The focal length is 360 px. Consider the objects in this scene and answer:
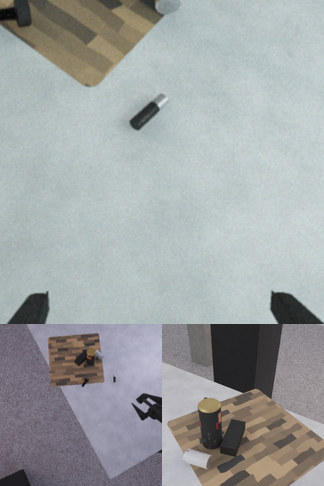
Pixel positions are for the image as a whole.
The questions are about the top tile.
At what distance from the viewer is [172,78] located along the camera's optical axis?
41.3 centimetres

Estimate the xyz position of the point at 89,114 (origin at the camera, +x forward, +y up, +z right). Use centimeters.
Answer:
(36.1, 5.0, -7.6)

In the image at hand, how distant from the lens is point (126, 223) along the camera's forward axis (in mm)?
334

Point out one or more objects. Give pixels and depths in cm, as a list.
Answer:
- battery [149, 112]: 36.9 cm
- bolt [7, 14]: 35.1 cm

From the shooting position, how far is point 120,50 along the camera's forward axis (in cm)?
40.4

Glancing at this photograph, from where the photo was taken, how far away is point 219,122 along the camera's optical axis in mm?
410

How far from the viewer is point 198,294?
334mm

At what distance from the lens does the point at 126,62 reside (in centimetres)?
40.1

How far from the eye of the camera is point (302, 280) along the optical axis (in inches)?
14.62

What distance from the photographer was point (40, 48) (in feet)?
1.22
